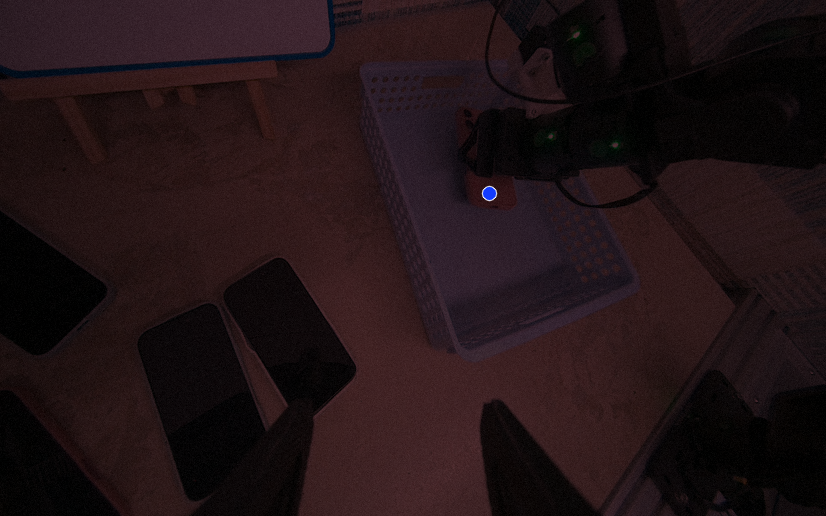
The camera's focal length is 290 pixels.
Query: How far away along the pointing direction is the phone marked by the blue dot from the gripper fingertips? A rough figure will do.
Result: 309 mm
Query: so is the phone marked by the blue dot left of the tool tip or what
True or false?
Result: false
